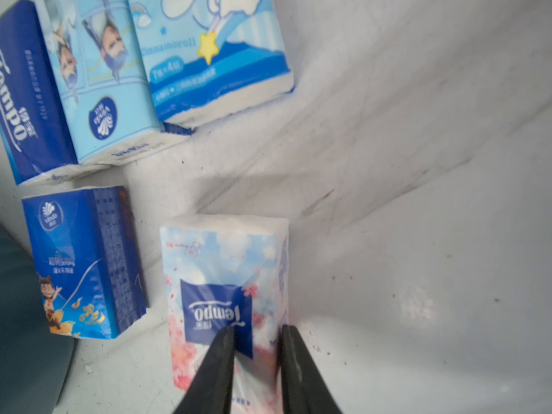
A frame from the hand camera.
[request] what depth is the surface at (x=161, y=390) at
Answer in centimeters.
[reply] That's 14.4 cm.
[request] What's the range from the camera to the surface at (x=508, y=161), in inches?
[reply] 3.2 in, roughly.
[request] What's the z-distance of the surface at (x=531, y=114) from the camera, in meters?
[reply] Close to 0.079 m.
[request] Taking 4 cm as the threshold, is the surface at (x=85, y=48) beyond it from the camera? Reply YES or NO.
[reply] YES
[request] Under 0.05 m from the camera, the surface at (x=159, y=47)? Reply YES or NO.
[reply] NO
